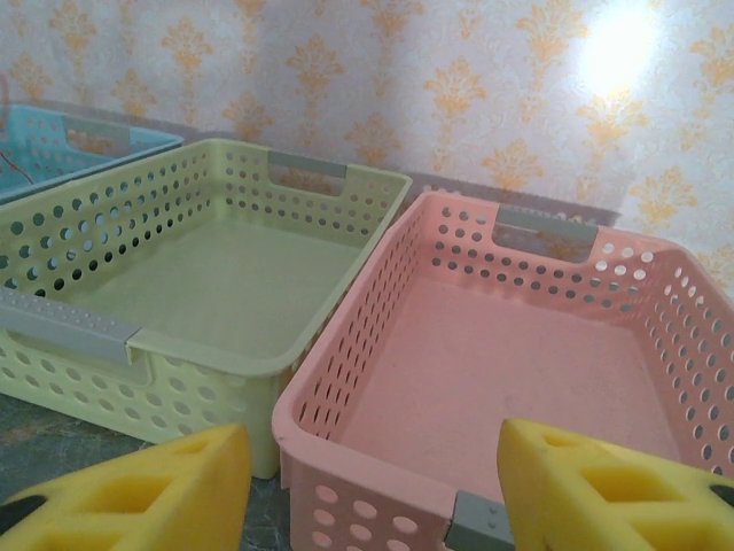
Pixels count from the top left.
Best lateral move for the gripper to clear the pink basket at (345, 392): right.
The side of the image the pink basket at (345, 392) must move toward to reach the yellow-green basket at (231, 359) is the left.
